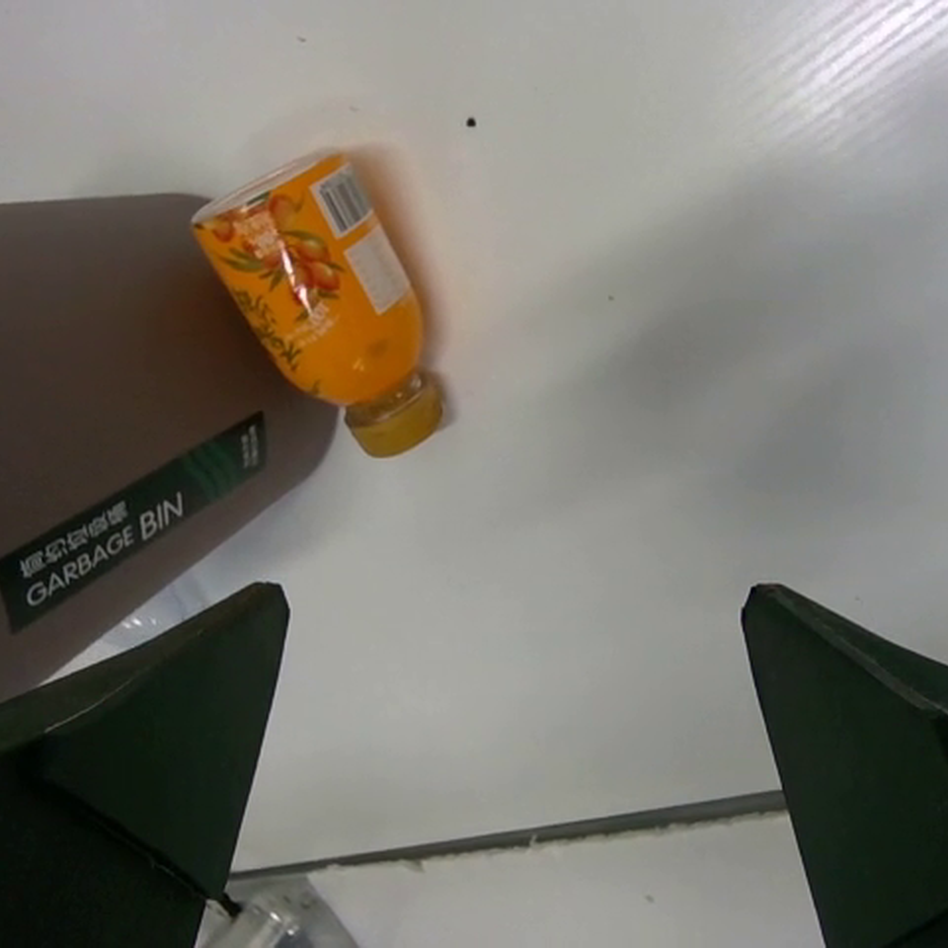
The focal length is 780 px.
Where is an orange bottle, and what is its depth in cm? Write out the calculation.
Location: (297, 245)
Endpoints: (266, 347), (406, 277)
Size in the image = √((406 - 266)² + (347 - 277)²) = 157 px
Real size ≈ 5.9 cm
Distance = focal length × real size / size in the image = 780 × 5.9 / 157 = 29.3 cm
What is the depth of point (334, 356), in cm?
29.2
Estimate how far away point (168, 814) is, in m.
0.099
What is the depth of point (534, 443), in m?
0.342
